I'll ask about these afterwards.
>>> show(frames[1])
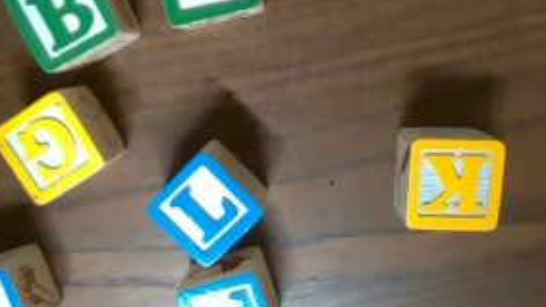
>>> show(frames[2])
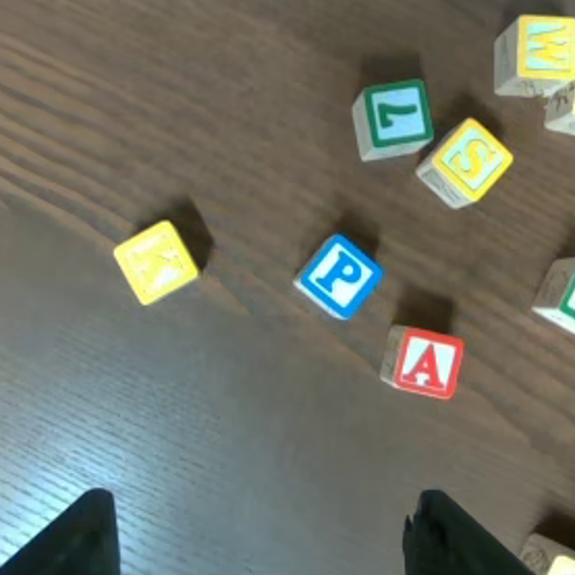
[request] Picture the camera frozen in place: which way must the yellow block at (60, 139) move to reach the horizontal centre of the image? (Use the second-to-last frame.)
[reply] Right.
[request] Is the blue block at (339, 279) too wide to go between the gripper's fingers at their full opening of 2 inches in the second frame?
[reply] No.
